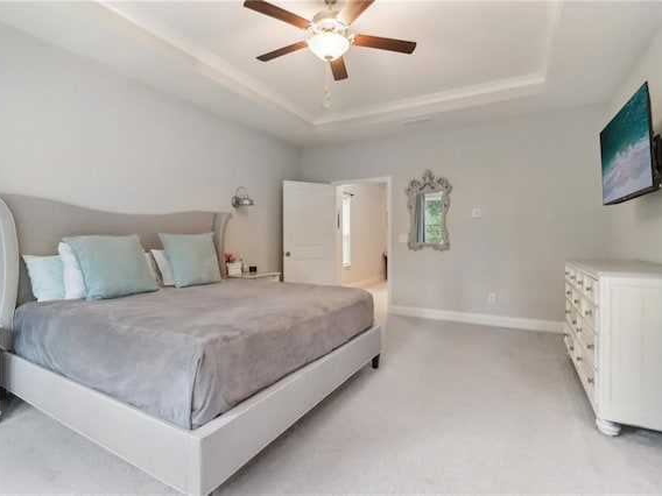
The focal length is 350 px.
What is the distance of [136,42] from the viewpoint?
8.88 feet

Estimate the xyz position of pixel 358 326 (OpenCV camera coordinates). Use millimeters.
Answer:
(208, 602, 2717)

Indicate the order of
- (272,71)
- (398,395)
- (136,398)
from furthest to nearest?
1. (272,71)
2. (398,395)
3. (136,398)

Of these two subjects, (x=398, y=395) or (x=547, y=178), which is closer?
(x=398, y=395)

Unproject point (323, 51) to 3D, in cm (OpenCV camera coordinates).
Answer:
(-5, -138, 248)

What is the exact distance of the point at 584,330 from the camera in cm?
243

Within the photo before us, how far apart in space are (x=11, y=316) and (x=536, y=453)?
3294 mm

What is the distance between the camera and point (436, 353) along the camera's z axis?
3482 mm

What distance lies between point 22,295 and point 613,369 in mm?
3793

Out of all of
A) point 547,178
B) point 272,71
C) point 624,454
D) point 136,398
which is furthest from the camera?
point 547,178

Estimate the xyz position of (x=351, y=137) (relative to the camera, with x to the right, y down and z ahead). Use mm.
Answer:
(304, -1658, 5345)

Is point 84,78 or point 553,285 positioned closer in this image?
point 84,78

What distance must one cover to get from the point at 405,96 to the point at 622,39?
201cm

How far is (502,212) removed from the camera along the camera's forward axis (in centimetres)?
457

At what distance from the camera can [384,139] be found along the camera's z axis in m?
5.27

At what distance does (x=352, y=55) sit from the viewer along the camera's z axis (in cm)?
329

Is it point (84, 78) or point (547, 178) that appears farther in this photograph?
point (547, 178)

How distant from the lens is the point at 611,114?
3.84 meters

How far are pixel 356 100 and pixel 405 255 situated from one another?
2.23 metres

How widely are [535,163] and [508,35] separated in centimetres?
189

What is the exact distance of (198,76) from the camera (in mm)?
3253

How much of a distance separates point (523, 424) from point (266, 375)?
160cm

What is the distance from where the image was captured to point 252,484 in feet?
5.24
